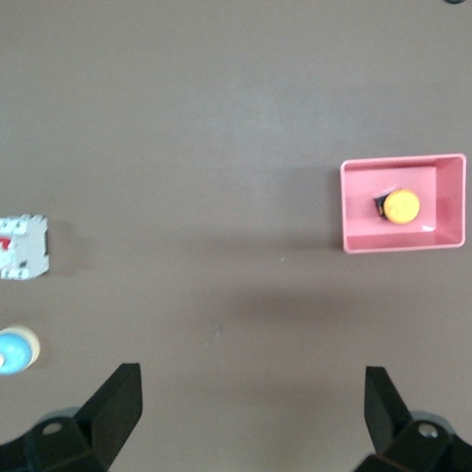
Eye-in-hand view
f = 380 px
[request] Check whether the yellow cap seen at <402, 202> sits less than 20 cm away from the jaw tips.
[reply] no
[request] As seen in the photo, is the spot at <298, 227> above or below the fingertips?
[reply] above
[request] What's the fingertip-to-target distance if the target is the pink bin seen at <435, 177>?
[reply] 42.7 cm
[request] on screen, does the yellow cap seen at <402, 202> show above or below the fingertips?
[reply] above
